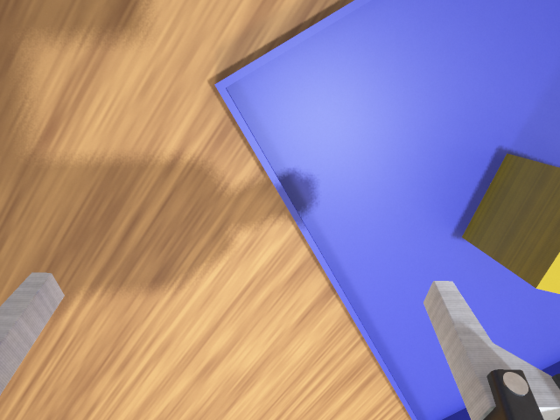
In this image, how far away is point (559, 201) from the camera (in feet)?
0.511

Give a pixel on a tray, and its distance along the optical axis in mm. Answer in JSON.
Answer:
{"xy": [411, 166], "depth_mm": 185}

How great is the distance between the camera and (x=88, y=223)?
175 mm

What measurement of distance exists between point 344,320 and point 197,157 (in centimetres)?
14.2

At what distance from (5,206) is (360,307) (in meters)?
0.206

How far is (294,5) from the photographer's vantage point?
151 millimetres

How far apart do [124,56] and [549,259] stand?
215 millimetres

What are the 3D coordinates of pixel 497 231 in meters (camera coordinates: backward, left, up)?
(-0.184, -0.120, -0.012)

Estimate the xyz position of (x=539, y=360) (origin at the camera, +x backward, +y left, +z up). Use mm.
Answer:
(-260, -203, -118)

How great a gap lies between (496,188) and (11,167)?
25.5 cm

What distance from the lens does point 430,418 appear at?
268 mm

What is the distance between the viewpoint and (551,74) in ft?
0.579

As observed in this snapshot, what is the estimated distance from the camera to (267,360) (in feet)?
0.743

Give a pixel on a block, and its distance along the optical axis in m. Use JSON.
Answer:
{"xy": [521, 221], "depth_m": 0.171}

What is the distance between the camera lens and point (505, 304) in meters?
0.233

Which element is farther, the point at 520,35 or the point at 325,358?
the point at 325,358

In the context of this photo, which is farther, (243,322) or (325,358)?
(325,358)

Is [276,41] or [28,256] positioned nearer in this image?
[276,41]

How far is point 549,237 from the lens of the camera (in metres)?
0.156
